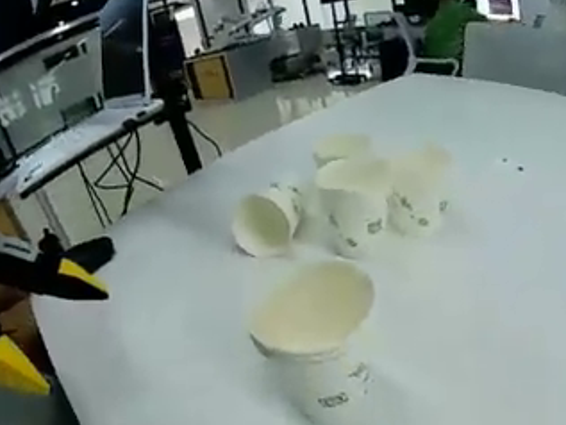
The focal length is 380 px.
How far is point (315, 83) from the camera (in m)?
4.612
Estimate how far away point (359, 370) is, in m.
0.211
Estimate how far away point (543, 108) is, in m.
0.693
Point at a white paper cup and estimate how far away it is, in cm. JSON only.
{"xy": [268, 215], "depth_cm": 38.7}
